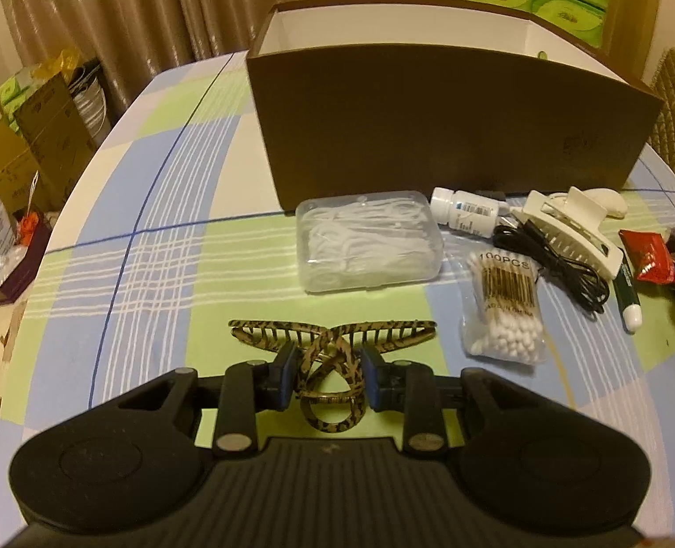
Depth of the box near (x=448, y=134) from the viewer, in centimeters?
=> 19 cm
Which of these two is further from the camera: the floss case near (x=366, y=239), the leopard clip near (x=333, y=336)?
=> The floss case
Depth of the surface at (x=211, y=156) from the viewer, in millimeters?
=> 286 mm
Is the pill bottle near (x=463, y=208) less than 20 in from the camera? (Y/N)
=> Y
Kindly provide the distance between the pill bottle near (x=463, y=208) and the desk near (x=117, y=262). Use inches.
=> 10 in
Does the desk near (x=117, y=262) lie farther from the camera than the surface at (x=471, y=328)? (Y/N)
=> Y
